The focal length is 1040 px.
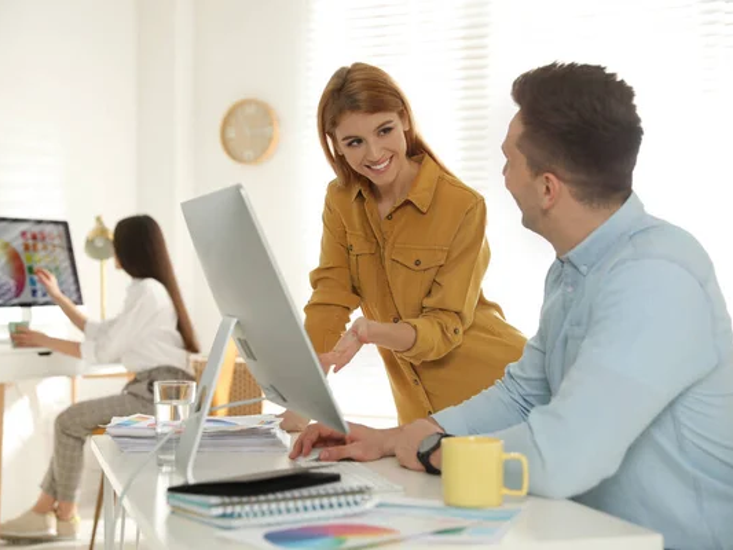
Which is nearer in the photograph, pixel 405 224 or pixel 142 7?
pixel 405 224

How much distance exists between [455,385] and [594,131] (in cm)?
100

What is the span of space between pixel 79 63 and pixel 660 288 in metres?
4.23

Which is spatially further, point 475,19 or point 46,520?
point 475,19

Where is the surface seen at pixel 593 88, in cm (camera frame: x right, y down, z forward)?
(33, -27, 152)

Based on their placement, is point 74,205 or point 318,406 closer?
point 318,406

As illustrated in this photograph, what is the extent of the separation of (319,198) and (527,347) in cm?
353

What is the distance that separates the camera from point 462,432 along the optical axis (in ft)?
5.85

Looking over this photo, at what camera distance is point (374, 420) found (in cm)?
512

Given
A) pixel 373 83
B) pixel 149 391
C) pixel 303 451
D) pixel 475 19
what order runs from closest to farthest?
pixel 303 451 → pixel 373 83 → pixel 149 391 → pixel 475 19

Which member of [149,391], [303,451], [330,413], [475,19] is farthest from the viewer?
[475,19]

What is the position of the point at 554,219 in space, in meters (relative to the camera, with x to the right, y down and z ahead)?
(0.29, -0.09, 1.59)

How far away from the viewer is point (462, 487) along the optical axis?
1.32 meters

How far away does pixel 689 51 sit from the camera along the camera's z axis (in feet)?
15.1

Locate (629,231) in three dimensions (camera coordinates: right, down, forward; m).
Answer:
(0.39, -0.06, 1.54)

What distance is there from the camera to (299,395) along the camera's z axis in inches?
58.5

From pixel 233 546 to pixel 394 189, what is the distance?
1.43 metres

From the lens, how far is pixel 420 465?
5.25 feet

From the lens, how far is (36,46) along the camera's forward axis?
16.0 feet

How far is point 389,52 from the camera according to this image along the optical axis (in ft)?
16.8

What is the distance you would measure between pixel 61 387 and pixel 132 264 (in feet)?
3.44

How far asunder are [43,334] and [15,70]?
1307 mm

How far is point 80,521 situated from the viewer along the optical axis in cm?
437
